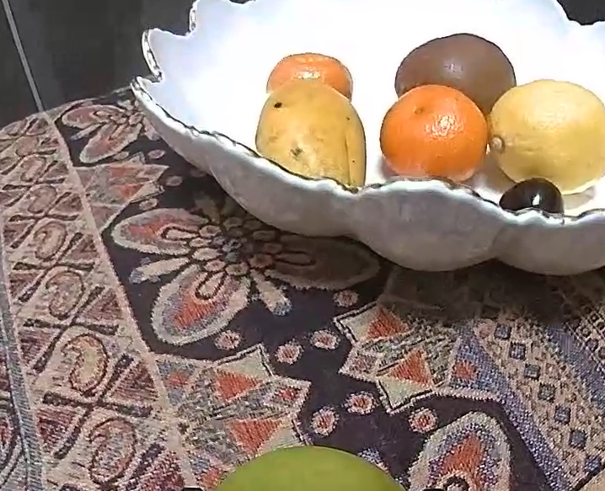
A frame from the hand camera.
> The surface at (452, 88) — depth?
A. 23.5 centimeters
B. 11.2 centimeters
A
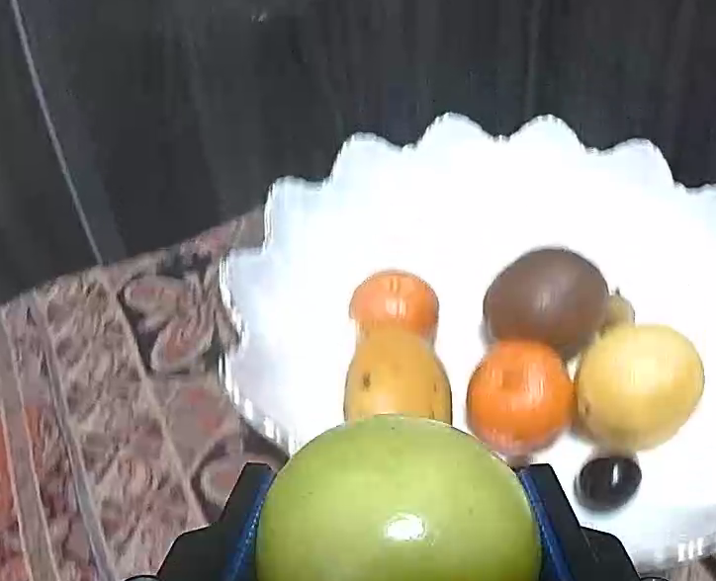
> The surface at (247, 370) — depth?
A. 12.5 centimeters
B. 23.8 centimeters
B
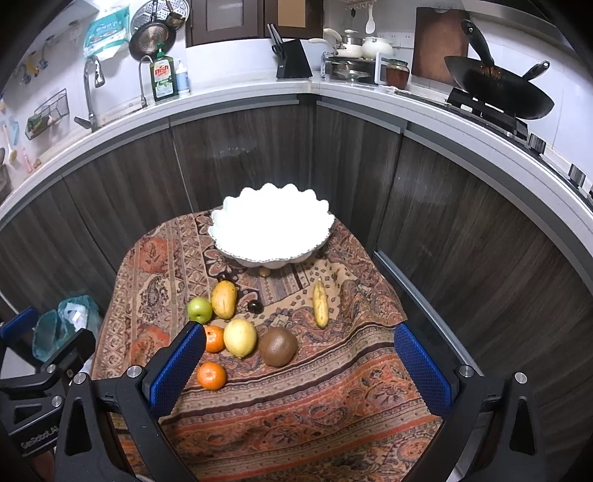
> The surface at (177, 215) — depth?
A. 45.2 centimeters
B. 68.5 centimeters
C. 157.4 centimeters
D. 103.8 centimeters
B
